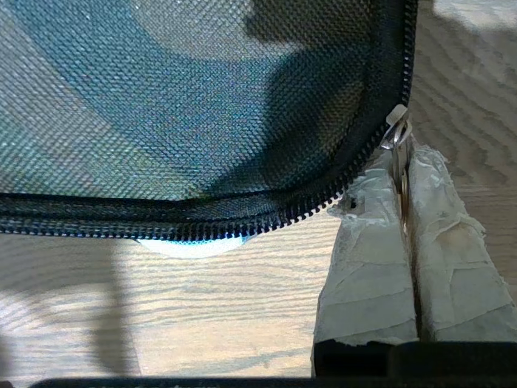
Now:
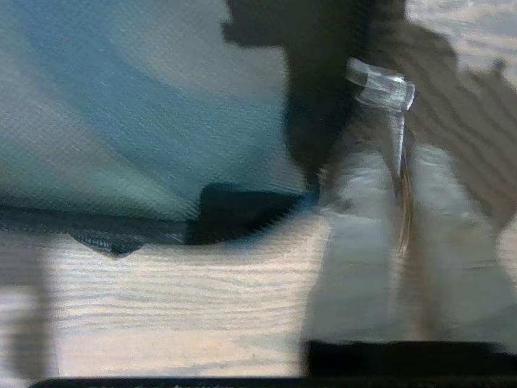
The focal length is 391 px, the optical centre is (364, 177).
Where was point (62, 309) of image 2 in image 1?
[135, 304]
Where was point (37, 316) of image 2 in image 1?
[113, 312]
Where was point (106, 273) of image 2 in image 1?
[171, 267]
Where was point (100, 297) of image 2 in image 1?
[168, 291]
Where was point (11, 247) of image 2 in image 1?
[84, 246]
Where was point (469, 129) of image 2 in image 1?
out of view
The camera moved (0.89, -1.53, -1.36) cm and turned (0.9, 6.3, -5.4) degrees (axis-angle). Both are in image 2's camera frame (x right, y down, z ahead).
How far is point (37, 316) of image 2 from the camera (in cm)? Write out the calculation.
In image 1: (113, 312)
Lens distortion: small
With the camera's turn undone = (113, 312) rotated by (-0.9, -6.3, 5.4) degrees = (32, 302)
Parallax in y = 302 - 316 = -14 px
Pixels from centre = 302 - 177 = 125 px
Depth = (focal length × move down - pixels from centre × move ahead) / parallax = (391 × (-1.53) - 125 × (-1.36)) / (-14) = (-598.23 - (-170)) / (-14) = -428.23 / (-14) = 30.6 cm
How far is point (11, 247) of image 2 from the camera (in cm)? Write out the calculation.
In image 1: (84, 246)
Lens distortion: small
With the camera's turn undone = (84, 246) rotated by (-0.9, -6.3, 5.4) degrees = (6, 228)
Parallax in y = 228 - 247 = -19 px
Pixels from centre = 228 - 177 = 51 px
Depth = (focal length × move down - pixels from centre × move ahead) / parallax = (391 × (-1.53) - 51 × (-1.36)) / (-19) = (-598.23 - (-69.36)) / (-19) = -528.87 / (-19) = 27.8 cm
